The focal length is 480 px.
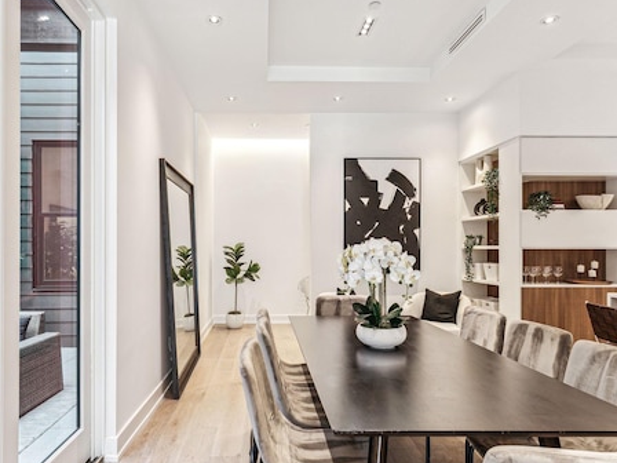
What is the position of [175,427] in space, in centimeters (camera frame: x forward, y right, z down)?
(311, -89, 131)

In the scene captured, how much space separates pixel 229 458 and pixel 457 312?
10.9ft

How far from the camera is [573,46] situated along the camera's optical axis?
4.41 m

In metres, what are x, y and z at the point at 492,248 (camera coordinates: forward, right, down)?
(5.32, 1.94, 0.19)

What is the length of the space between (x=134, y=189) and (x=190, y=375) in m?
2.14

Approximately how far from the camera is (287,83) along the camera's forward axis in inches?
192

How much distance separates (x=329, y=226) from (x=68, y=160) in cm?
388

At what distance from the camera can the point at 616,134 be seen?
4.77 metres

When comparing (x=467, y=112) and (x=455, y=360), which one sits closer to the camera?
(x=455, y=360)

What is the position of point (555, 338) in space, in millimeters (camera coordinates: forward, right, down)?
(2345, 1140, 498)

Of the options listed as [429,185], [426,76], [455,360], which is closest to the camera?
[455,360]

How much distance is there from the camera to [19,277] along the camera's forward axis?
1766 mm

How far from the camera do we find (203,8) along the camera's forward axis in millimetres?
3202

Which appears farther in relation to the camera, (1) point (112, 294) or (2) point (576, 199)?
(2) point (576, 199)

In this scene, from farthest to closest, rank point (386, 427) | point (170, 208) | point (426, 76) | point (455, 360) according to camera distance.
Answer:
point (426, 76) > point (170, 208) > point (455, 360) > point (386, 427)

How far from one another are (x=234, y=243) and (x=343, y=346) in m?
5.15

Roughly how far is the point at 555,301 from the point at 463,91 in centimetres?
229

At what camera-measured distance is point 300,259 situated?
7.54 metres

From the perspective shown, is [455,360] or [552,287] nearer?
[455,360]

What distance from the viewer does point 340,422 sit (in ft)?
4.52

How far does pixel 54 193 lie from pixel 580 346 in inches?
96.6

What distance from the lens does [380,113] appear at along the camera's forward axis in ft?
19.9

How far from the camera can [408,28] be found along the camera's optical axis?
4.09 m
